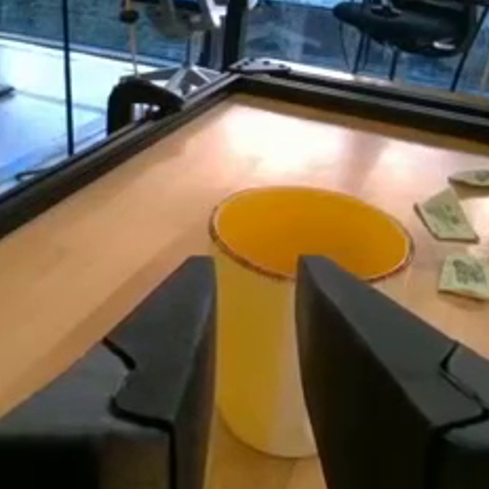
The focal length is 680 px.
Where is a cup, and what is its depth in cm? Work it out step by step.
Position in the image: (279, 224)
Opposite edges: (223, 418), (332, 192)
Size in the image = sqrt((332 - 223)**2 + (418 - 192)**2) = 251 px
Real size ~ 11.6 cm
Depth = focal length * real size / size in the image = 680 * 11.6 / 251 = 31.4 cm
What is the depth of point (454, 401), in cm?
6.2
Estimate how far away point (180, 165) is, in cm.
60.5
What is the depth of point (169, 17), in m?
2.856
